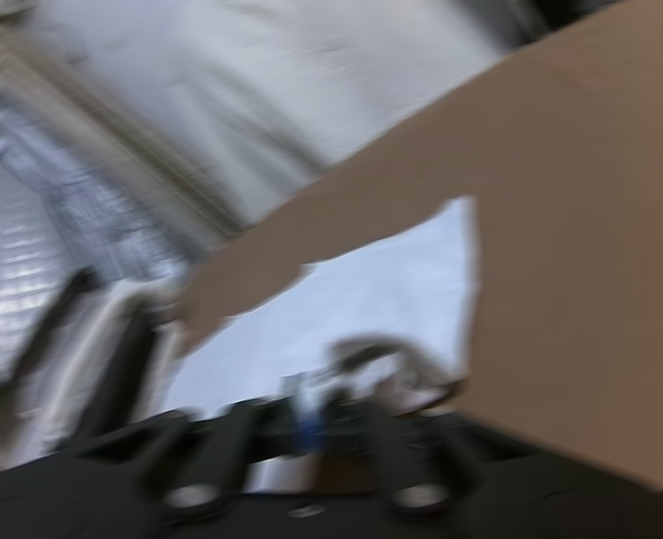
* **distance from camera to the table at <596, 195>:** 217 millimeters.
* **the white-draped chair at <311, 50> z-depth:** 751 millimeters.
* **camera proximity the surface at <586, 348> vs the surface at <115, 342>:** The surface at <586, 348>.
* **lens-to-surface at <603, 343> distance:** 157 millimeters.
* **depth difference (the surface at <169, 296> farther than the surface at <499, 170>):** 416 millimeters.
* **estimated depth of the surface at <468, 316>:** 239 millimeters.
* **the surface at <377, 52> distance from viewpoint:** 722 millimeters.
